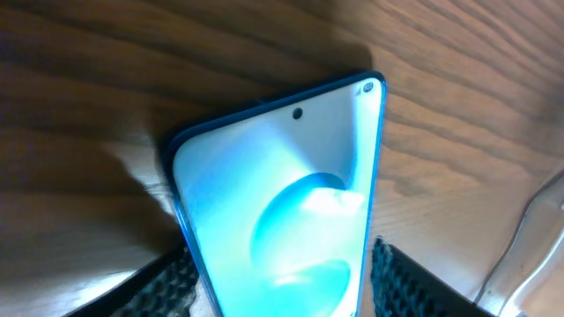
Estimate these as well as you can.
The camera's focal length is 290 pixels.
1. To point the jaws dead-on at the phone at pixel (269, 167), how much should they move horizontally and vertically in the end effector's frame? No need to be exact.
left: 0 cm; up: 3 cm
